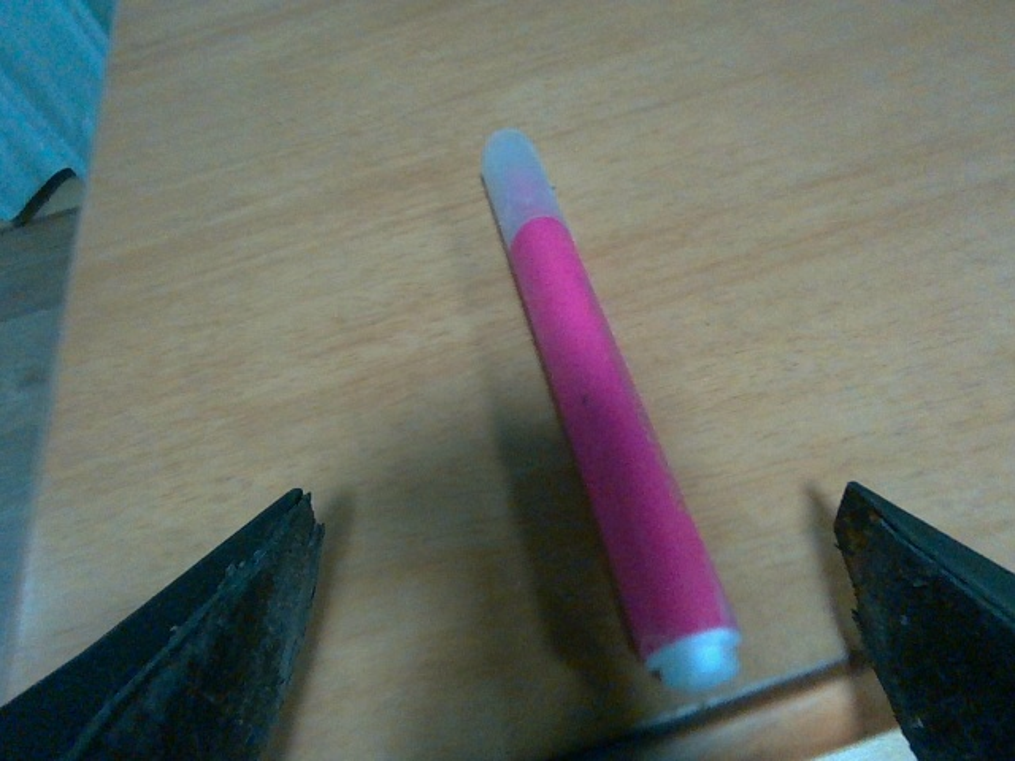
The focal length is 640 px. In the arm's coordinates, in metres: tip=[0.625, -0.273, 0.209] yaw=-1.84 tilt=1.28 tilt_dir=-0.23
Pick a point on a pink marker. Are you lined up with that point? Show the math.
Pink marker: pixel (682, 625)
Spot straight below the gripper: (566, 565)
Error right in the image ≈ 0.016 m
Error up in the image ≈ -0.016 m
Image right, in the arm's axes = (cos(yaw), sin(yaw)) = (cos(-1.84), sin(-1.84)) = (-0.266, -0.964)
Image up, in the arm's axes = (-sin(yaw), cos(yaw)) = (0.964, -0.266)
Move = error right · image right + error up · image up = 0.016 · (-0.266, -0.964) + (-0.016) · (0.964, -0.266) = (-0.020, -0.011) m
Goal = tip + move = (0.625, -0.273) + (-0.020, -0.011) = (0.605, -0.284) m
Length of the move = √((-0.020)² + (-0.011)²) = 0.023 m
Lined up (within 0.02 m)? 0.023 ≥ 0.02, so no
